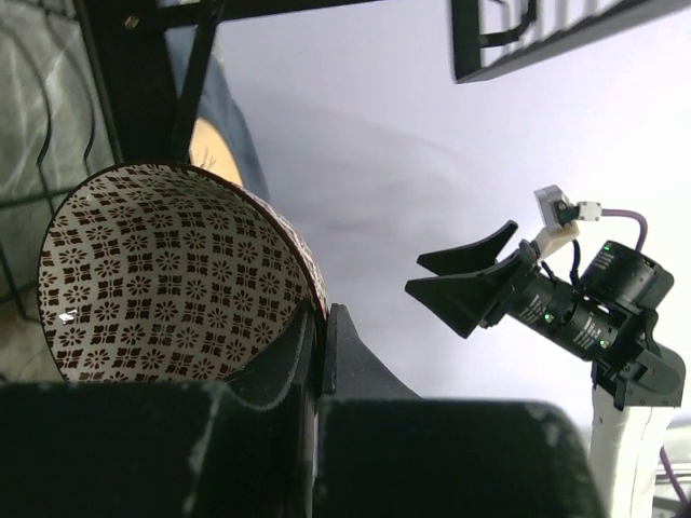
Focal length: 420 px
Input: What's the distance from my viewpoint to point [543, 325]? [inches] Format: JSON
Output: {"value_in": 17.1}
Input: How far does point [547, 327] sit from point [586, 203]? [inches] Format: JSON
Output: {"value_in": 5.1}
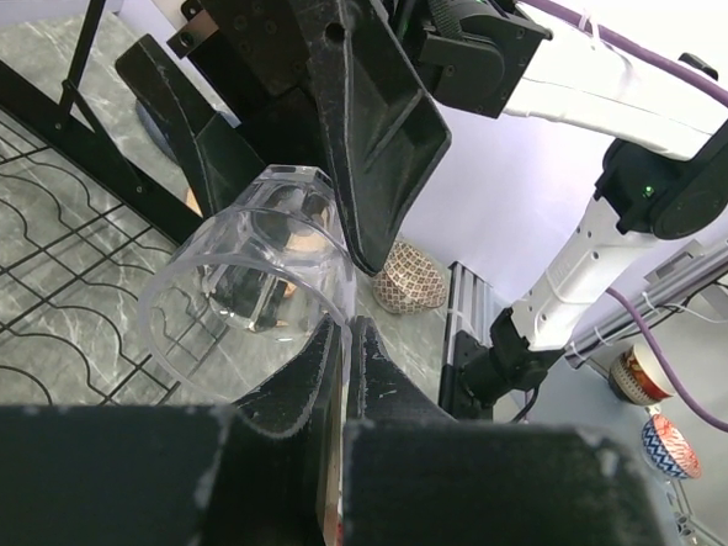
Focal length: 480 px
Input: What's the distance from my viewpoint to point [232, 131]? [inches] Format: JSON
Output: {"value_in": 8.3}
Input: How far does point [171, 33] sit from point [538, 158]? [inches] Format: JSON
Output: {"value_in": 24.9}
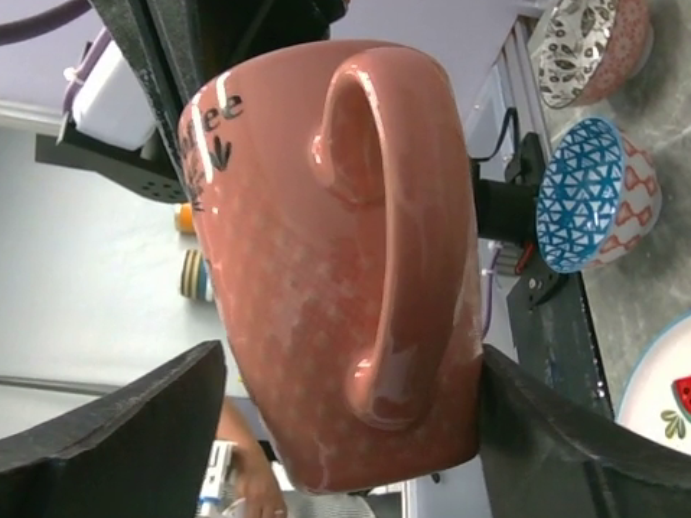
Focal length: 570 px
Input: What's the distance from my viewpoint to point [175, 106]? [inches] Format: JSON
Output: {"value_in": 6.1}
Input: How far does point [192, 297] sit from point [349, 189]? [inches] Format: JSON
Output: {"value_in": 114.6}
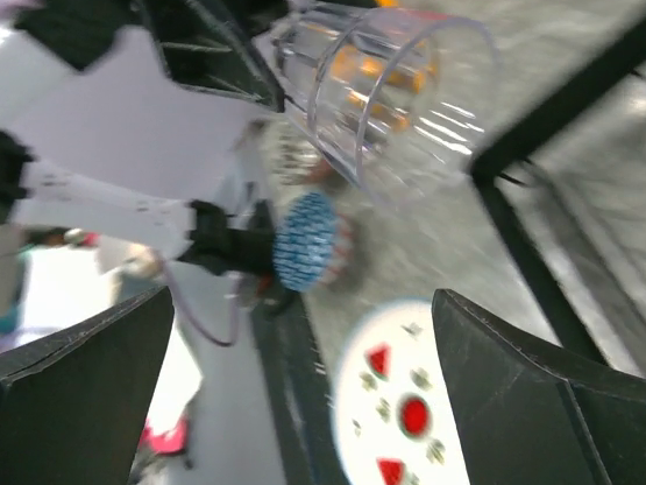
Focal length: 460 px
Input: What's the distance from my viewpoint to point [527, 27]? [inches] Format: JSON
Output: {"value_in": 16.6}
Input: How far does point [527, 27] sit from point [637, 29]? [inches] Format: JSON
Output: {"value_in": 6.2}
